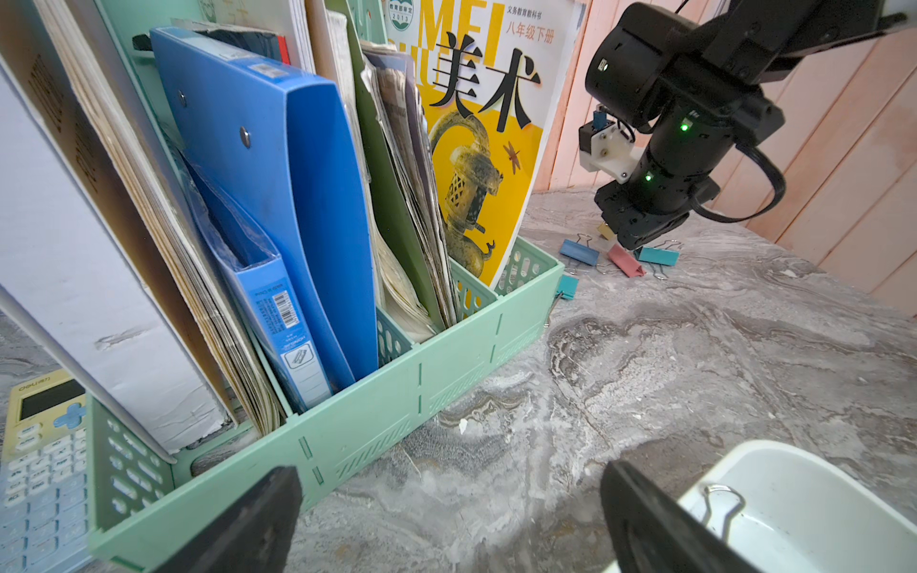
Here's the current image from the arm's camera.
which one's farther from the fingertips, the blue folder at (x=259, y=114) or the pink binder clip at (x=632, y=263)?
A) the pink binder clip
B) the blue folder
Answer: A)
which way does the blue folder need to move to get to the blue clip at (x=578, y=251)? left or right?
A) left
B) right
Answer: B)
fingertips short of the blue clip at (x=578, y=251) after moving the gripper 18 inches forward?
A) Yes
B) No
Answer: B)
